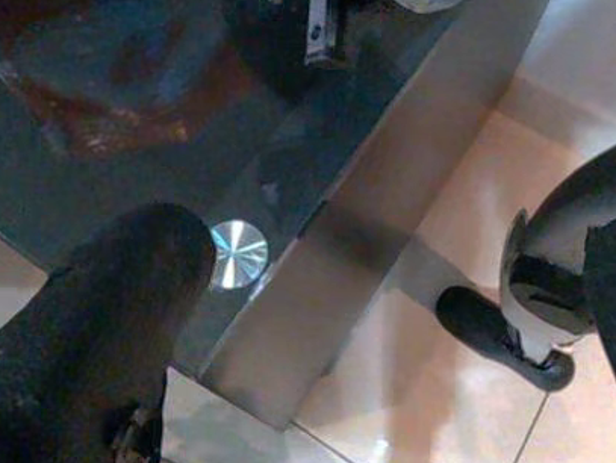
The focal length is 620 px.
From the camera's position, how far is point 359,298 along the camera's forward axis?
569 millimetres

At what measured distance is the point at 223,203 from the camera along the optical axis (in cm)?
25.0

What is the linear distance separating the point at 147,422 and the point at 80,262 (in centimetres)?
2.2

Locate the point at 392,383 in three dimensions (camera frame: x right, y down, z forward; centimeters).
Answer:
(10.3, 18.3, 74.7)

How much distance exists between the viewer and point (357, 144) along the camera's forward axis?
0.26m

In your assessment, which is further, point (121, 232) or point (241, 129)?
point (241, 129)

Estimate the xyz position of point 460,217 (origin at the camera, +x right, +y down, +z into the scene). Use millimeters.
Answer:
(203, -19, 804)

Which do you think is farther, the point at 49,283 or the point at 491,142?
the point at 491,142

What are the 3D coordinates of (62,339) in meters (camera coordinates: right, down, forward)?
(-0.026, 0.011, 0.066)

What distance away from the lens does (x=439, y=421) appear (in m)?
0.73

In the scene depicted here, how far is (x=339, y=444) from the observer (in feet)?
2.39

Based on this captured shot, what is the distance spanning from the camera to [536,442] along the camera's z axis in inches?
27.73

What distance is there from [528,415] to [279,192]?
59.2 cm

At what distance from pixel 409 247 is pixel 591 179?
1.340 feet

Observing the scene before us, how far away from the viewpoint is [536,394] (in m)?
0.73

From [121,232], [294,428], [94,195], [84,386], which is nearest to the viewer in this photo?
[84,386]

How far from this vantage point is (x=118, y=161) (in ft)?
0.85

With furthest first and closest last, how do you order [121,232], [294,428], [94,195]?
1. [294,428]
2. [94,195]
3. [121,232]

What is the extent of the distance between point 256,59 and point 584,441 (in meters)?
0.63

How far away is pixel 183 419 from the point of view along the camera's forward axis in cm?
74.4

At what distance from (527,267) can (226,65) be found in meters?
0.30

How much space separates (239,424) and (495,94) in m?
0.49

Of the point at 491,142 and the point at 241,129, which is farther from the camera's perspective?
the point at 491,142
